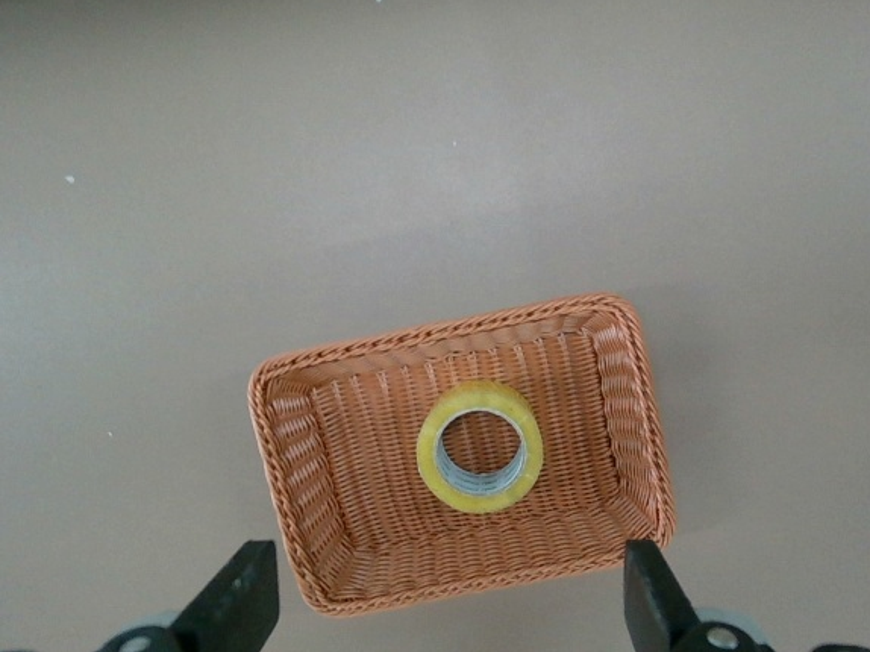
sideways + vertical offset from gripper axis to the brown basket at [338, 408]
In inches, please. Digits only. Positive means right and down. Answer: (-5.2, 1.8)
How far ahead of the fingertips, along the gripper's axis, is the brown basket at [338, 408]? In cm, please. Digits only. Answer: 38.9
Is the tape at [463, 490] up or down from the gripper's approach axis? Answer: down
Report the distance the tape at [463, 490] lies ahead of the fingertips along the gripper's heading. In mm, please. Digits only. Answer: 351
